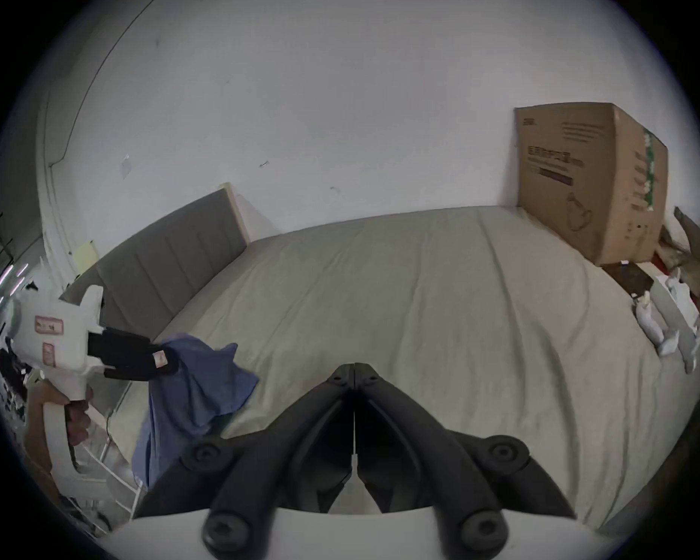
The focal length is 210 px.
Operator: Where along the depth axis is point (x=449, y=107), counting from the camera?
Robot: approx. 0.656 m
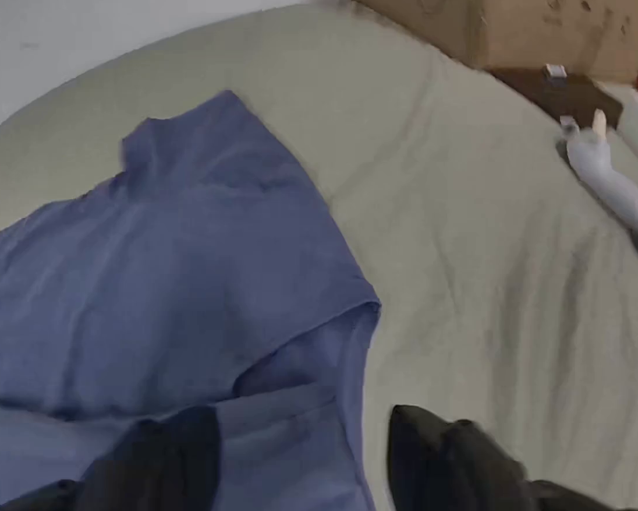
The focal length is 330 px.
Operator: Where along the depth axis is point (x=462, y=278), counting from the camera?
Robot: approx. 0.224 m
